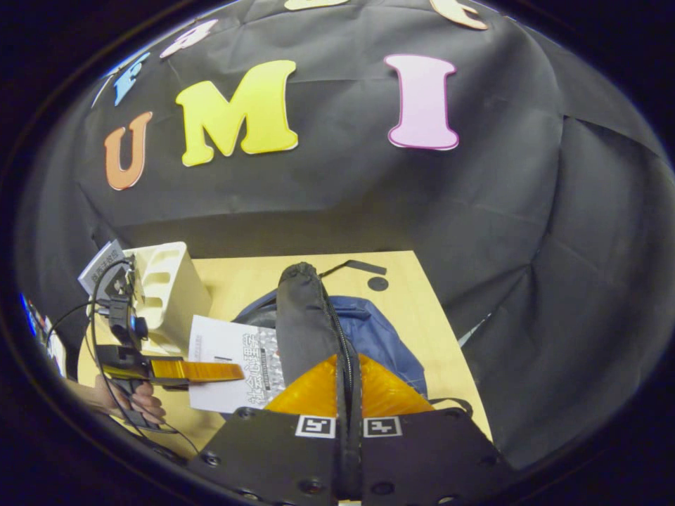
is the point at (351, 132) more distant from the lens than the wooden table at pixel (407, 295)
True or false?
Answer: false
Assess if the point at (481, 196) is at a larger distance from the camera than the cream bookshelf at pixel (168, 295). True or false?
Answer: true
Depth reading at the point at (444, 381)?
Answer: I'd estimate 34.2 centimeters.
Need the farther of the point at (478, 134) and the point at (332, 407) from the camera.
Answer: The point at (478, 134) is the farther one.
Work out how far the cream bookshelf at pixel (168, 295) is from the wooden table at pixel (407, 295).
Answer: About 55.9 centimeters.
